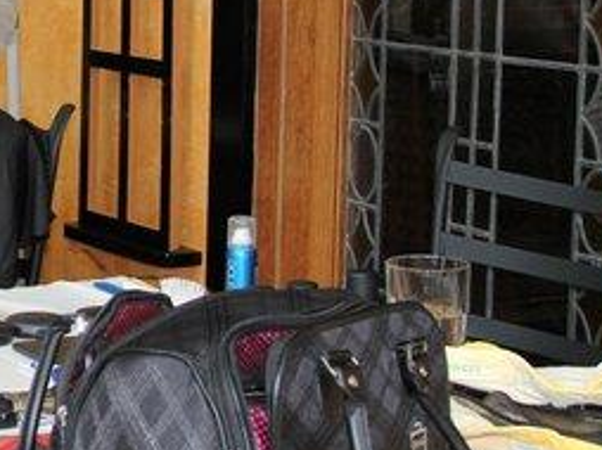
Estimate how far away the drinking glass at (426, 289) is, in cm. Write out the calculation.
Edges: (447, 257), (447, 344)
Real span ≈ 9.9 cm
Span in pixels = 344 - 257 = 87 px
Focal length ≈ 1880 px
Depth = focal length · real span / span in pixels = 1880 · 9.9 / 87 = 213.9 cm
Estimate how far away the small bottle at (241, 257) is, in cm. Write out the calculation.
Edges: (242, 215), (240, 289)
Real span ≈ 9.1 cm
Span in pixels = √((242 - 240)² + (289 - 215)²) = 74 px
Depth = focal length · real span / span in pixels = 1880 · 9.1 / 74 = 231.2 cm
